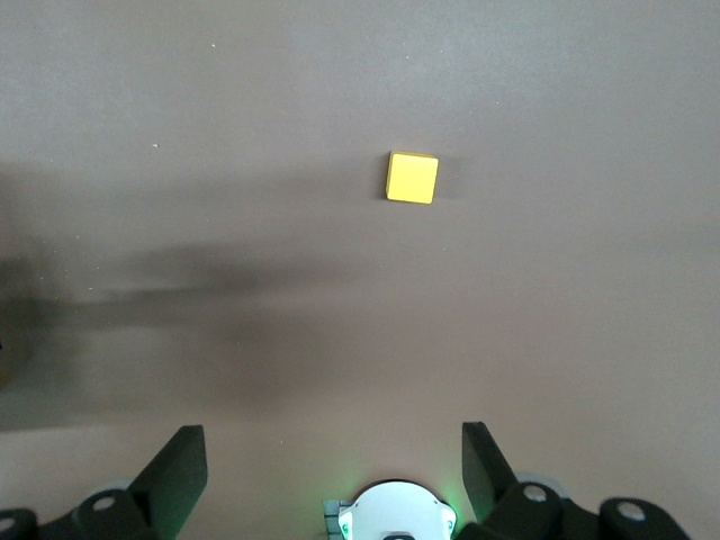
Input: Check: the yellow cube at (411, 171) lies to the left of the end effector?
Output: No
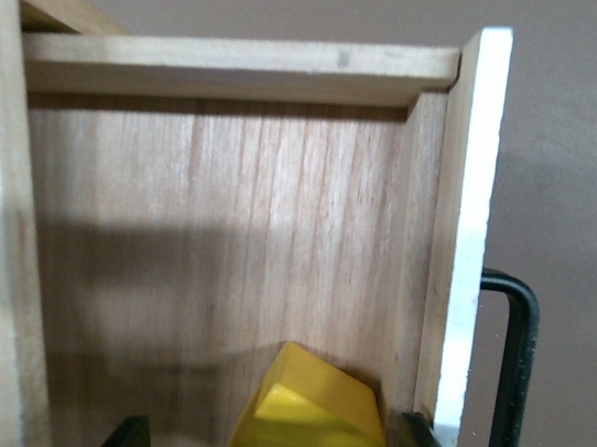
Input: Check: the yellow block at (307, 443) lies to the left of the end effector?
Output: No
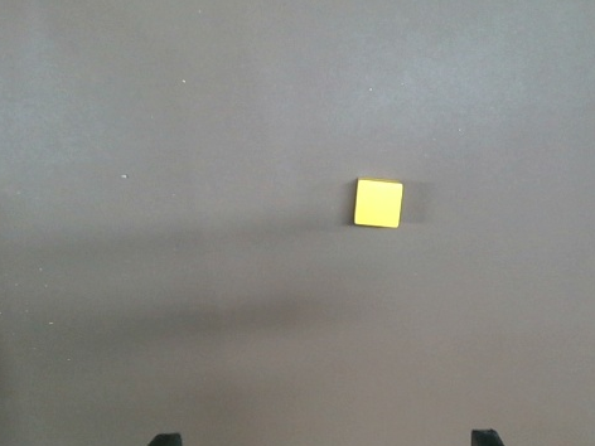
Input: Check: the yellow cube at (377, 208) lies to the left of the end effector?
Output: No
